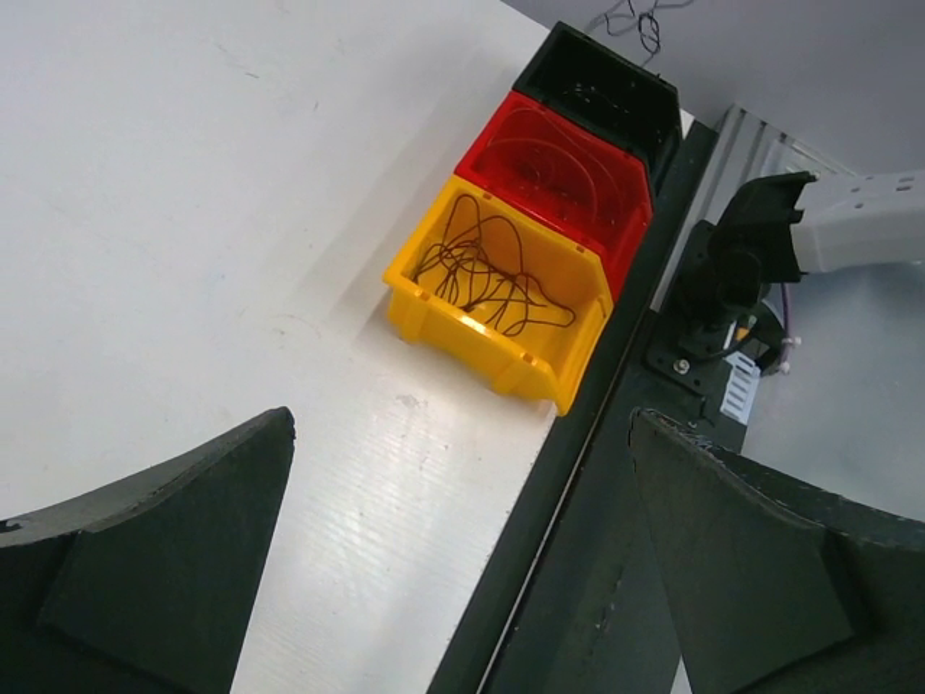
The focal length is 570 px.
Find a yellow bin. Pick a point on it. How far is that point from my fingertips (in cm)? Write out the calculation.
Where the fingertips would meet: pixel (459, 421), depth ≈ 14.9 cm
Yellow bin: pixel (489, 285), depth ≈ 52.2 cm
Forward = object depth − fingertip depth = 52.2 − 14.9 = 37.3 cm
Right of the fingertips ≈ 2.3 cm
Down from the fingertips ≈ -8.2 cm
Distance = √(forward² + right² + down²) = √(37.3² + 2.3² + (-8.2)²) = 38.3 cm
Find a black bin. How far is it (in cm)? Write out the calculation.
Position in the image: (573, 75)
Opposite edges: (541, 49), (676, 148)
Apparent span = √((676 − 541)² + (148 − 49)²) = 167 px
Actual span ≈ 17.5 cm
Depth = focal length × actual span / apparent span = 570 × 17.5 / 167 = 59.7 cm
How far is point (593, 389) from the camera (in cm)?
51.5
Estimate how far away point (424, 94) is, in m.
0.595
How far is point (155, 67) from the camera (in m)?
0.529
